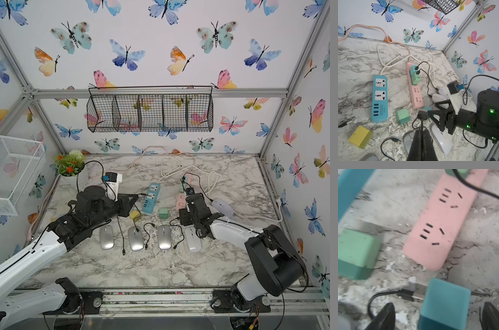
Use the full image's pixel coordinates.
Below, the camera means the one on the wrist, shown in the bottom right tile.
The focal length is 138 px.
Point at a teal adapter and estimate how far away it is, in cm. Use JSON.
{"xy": [443, 309], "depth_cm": 12.1}
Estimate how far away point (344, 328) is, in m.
0.137
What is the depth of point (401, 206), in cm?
18.2
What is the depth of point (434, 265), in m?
0.132
